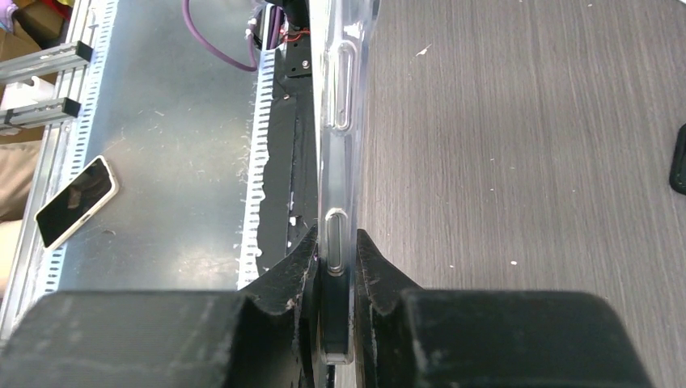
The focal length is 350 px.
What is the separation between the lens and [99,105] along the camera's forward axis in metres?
0.622

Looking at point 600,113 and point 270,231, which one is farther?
point 270,231

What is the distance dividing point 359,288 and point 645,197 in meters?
0.383

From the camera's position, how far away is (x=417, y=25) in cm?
46.0

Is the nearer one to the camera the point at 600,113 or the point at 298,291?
the point at 298,291

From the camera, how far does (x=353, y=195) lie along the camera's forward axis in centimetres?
9.4

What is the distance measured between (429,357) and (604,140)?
1.399ft

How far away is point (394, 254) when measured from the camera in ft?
1.321

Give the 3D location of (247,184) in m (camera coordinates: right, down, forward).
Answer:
(-0.135, -0.014, 0.483)

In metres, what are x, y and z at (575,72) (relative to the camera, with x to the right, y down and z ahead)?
(0.256, -0.136, 0.384)

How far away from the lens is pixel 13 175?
762 mm

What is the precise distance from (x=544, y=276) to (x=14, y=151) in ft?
3.421

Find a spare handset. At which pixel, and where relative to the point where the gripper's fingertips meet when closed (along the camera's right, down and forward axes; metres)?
[76,198], offset (-0.439, -0.011, 0.420)

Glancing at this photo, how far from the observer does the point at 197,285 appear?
1.551 feet

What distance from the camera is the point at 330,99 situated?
0.275 ft

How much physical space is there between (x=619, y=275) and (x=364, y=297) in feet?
1.197

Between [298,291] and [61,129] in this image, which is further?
[61,129]

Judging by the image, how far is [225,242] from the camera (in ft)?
1.556
